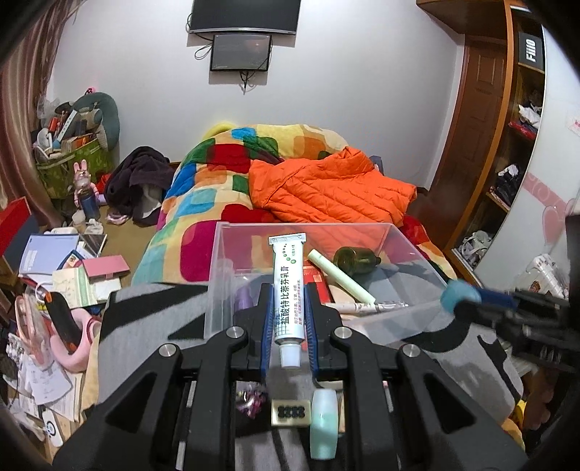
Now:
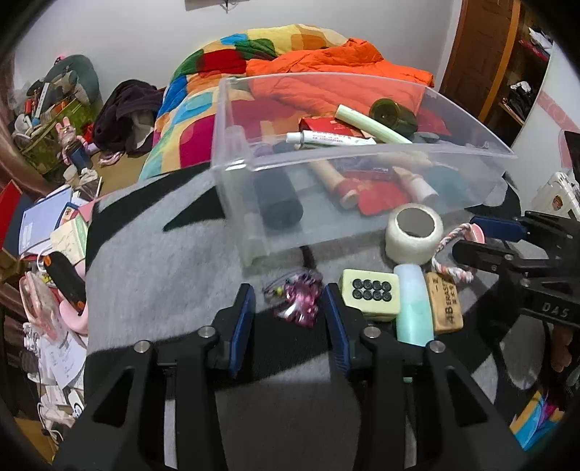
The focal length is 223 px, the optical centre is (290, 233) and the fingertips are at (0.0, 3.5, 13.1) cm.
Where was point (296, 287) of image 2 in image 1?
[250, 394]
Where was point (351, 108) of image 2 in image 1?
[321, 252]
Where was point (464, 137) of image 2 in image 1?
[419, 272]
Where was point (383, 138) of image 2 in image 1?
[340, 283]
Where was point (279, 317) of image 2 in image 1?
[237, 408]
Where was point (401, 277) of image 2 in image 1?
[318, 400]
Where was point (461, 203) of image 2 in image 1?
[399, 334]
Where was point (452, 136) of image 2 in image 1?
[412, 266]
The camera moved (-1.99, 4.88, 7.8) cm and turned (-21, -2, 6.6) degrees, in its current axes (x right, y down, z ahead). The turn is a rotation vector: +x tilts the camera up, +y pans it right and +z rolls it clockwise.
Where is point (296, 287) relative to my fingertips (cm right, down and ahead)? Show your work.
In image 1: (250, 394)
Lens distortion: too large to triangulate
Depth ≈ 12.7 cm
Right of the camera = (x − centre x) × depth / focal length = (296 − 290) × 12.7 / 223 = 0.3 cm
Down from the camera = (y − centre y) × depth / focal length = (287 − 233) × 12.7 / 223 = 3.1 cm
From the fingertips = (right, down, depth) − fingertips = (0.3, 3.1, 12.7) − (0.0, 3.5, 13.1) = (0.3, -0.4, -0.4) cm
Would closing now pinch that exact spot? yes
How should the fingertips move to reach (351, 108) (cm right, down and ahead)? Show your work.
In image 1: (321, 252)
Lens distortion: too large to triangulate
Depth ≈ 21.9 cm
Right of the camera ≈ 7.0 cm
Down from the camera ≈ -14.4 cm
From the fingertips = (right, down, depth) − fingertips = (7.0, -14.4, 21.9) − (0.0, 3.5, 13.1) = (7.0, -17.9, 8.8) cm
Would closing now pinch that exact spot? no
